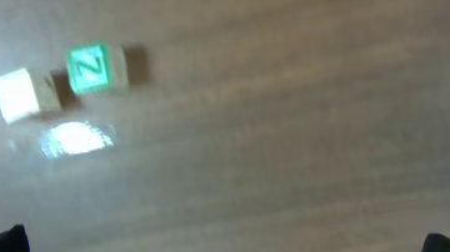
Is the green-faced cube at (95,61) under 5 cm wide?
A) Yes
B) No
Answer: A
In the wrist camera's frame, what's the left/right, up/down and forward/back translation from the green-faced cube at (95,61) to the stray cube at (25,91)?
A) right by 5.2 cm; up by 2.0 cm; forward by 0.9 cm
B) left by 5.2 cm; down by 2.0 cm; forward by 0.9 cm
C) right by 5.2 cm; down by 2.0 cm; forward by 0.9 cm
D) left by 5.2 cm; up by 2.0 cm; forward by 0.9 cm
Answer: B
